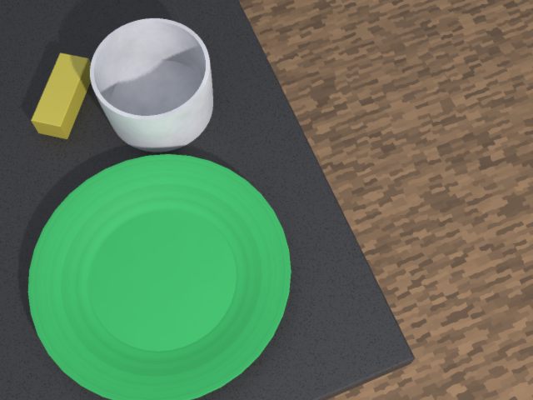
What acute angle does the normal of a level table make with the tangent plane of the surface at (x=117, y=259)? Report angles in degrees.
90
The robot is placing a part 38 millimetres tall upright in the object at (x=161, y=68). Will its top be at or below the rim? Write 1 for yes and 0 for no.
1
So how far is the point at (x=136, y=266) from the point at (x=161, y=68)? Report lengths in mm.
230
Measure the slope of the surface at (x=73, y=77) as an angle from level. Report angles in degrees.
0
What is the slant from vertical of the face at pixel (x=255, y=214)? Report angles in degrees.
64
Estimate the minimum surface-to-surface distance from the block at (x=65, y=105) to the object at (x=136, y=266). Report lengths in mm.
68
